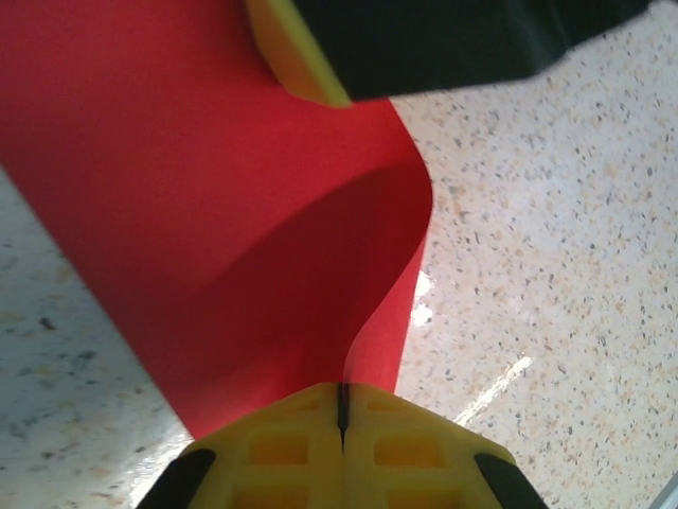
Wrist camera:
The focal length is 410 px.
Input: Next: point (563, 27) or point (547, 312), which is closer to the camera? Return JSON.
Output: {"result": "point (563, 27)"}
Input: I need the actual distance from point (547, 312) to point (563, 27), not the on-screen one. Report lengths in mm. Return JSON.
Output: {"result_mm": 128}
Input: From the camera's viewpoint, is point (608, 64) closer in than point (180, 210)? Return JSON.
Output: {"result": false}
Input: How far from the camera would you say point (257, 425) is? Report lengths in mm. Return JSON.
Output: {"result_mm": 71}
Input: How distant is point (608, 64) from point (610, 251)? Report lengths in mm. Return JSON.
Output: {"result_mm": 76}
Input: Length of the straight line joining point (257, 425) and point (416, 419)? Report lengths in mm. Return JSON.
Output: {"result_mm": 28}
